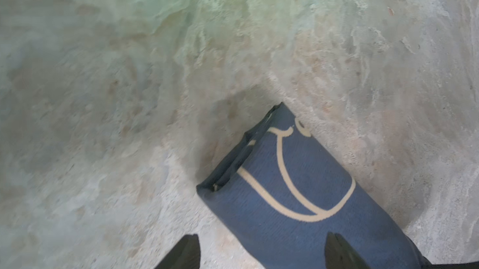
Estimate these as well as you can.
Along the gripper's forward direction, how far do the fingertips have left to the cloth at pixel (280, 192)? Approximately 5.6 centimetres
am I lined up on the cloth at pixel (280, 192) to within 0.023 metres No
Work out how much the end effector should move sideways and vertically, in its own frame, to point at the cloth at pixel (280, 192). Right by 0.9 centimetres, down by 3.5 centimetres
